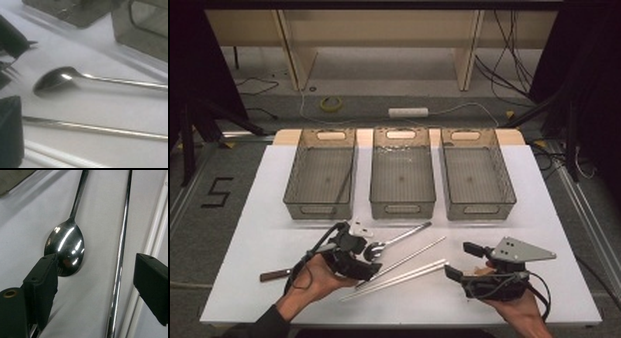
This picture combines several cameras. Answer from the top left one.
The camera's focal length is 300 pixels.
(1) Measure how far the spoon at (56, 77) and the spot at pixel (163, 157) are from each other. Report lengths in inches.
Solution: 5.2 inches
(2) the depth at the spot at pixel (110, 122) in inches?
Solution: 9.8 inches
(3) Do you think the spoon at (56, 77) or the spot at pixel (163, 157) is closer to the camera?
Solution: the spot at pixel (163, 157)
